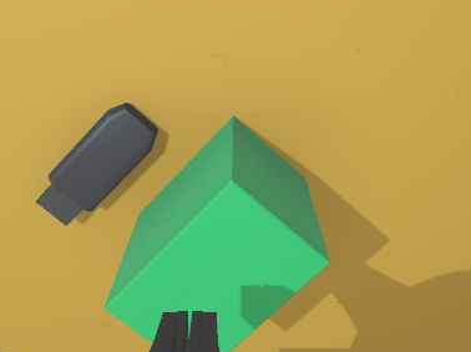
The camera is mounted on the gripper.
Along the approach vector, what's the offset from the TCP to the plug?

7.3cm more.

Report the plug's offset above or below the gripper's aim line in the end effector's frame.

0.5cm up relative to the gripper axis.

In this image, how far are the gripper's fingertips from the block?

2.8cm in a straight line.

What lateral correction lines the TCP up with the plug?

For the plug: 3.7cm to the left.

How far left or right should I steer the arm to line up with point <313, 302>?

Roughly 4.1cm to the right for point <313, 302>.

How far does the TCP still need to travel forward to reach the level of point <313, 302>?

8.1cm more.

